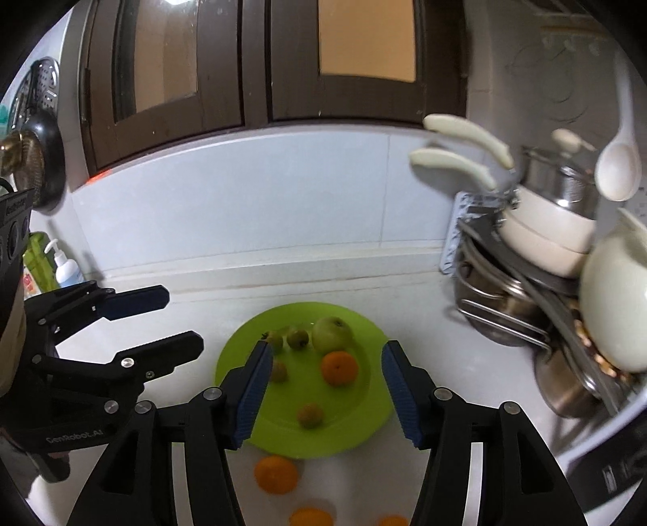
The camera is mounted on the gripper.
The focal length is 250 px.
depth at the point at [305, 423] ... 221 millimetres
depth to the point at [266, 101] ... 313 millimetres
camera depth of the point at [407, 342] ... 327 millimetres
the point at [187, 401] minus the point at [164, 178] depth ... -54 millimetres
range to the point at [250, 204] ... 353 millimetres
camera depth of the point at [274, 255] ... 410 millimetres
